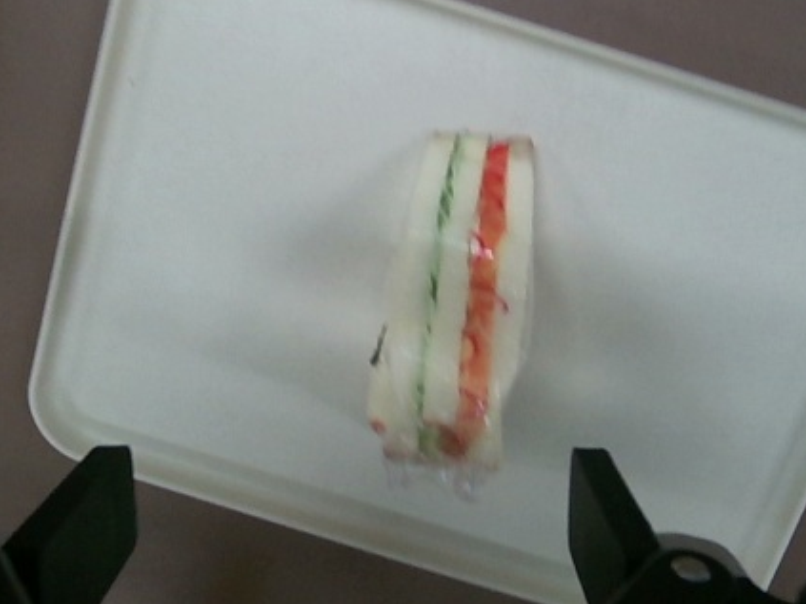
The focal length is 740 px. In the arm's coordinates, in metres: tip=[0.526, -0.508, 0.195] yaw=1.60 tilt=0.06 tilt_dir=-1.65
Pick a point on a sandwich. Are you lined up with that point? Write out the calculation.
Sandwich: pixel (456, 307)
Spot straight below the gripper: (403, 285)
Gap right in the picture ≈ 0.023 m
Gap up in the picture ≈ -0.007 m
Picture right, in the arm's axes = (cos(yaw), sin(yaw)) = (cos(1.60), sin(1.60)) = (-0.029, 1.000)
Picture up, in the arm's axes = (-sin(yaw), cos(yaw)) = (-1.000, -0.029)
Move = gap right × picture right + gap up × picture up = 0.023 × (-0.029, 1.000) + (-0.007) × (-1.000, -0.029) = (0.006, 0.023) m
Goal = tip + move = (0.526, -0.508) + (0.006, 0.023) = (0.532, -0.485) m
Length of the move = √(0.006² + 0.023²) = 0.024 m
Lined up (within 0.02 m)? 0.024 ≥ 0.02, so no
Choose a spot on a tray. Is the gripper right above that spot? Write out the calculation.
Tray: pixel (218, 136)
Spot straight below the gripper: (403, 285)
Gap right in the picture ≈ -0.087 m
Gap up in the picture ≈ 0.063 m
Picture right, in the arm's axes = (cos(yaw), sin(yaw)) = (cos(1.60), sin(1.60)) = (-0.029, 1.000)
Picture up, in the arm's axes = (-sin(yaw), cos(yaw)) = (-1.000, -0.029)
Move = gap right × picture right + gap up × picture up = -0.087 × (-0.029, 1.000) + 0.063 × (-1.000, -0.029) = (-0.060, -0.089) m
Goal = tip + move = (0.526, -0.508) + (-0.060, -0.089) = (0.466, -0.597) m
Length of the move = √((-0.060)² + (-0.089)²) = 0.107 m
Lined up (within 0.02 m)? 0.107 ≥ 0.02, so no
